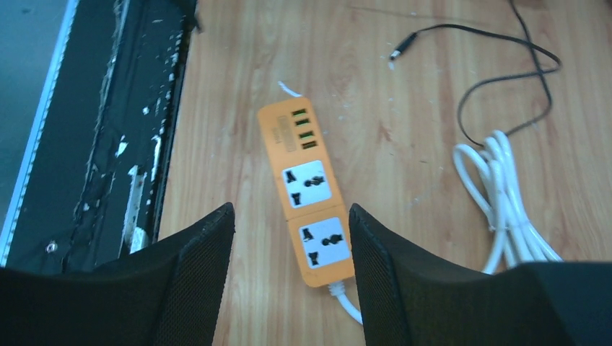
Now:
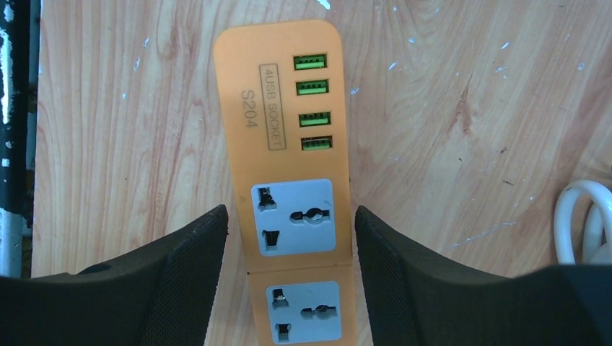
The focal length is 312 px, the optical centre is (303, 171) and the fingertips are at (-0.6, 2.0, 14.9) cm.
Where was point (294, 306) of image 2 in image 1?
[317, 238]
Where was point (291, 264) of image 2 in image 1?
[310, 210]
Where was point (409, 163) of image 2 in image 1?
[365, 162]
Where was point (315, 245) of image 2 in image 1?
[320, 197]
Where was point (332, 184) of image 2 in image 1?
[321, 162]
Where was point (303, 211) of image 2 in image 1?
[310, 179]
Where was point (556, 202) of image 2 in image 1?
[453, 164]
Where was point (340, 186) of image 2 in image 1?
[325, 162]
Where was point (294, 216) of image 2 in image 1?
[306, 182]
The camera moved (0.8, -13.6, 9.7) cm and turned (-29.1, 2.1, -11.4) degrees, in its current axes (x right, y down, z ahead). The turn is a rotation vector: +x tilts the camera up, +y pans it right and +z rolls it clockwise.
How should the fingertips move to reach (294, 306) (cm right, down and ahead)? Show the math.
Same point in image 1: (317, 238)
Lens distortion: small
Without the rotation = (317, 238) rotated by (29.1, -2.1, 11.4) degrees = (308, 77)
Disparity in y = 77 − 306 = -229 px
Pixels from centre = 77 − 171 = -94 px
Depth = (focal length × move down − pixels from centre × move ahead) ÷ disparity = (312 × (-13.6) − (-94) × 9.7) ÷ (-229) = (-4243.2 − (-911.8)) ÷ (-229) = -3331.4 ÷ (-229) = 14.5 cm
Right of the camera = (x − centre x) × depth ÷ focal length = (294 − 303) × 14.5 ÷ 312 = -0.4 cm
Down from the camera = (y − centre y) × depth ÷ focal length = (306 − 171) × 14.5 ÷ 312 = 6.3 cm
From the fingertips = (right, down, depth) − fingertips = (-0.4, 6.3, 14.5) − (-0.6, 2.0, 14.9) = (0.2, 4.3, -0.4) cm
Is that point where the fingertips would close? no
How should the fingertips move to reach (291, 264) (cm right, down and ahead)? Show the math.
Same point in image 1: (310, 210)
Lens distortion: small
Without the rotation = (310, 210) rotated by (29.1, -2.1, 11.4) degrees = (307, 46)
Disparity in y = 46 − 264 = -218 px
Pixels from centre = 46 − 171 = -125 px
Depth = (focal length × move down − pixels from centre × move ahead) ÷ disparity = (312 × (-13.6) − (-125) × 9.7) ÷ (-218) = (-4243.2 − (-1212.5)) ÷ (-218) = -3030.7 ÷ (-218) = 13.9 cm
Right of the camera = (x − centre x) × depth ÷ focal length = (291 − 303) × 13.9 ÷ 312 = -0.5 cm
Down from the camera = (y − centre y) × depth ÷ focal length = (264 − 171) × 13.9 ÷ 312 = 4.1 cm
From the fingertips = (right, down, depth) − fingertips = (-0.5, 4.1, 13.9) − (-0.6, 2.0, 14.9) = (0.1, 2.1, -1.0) cm
Is that point where the fingertips would close? yes
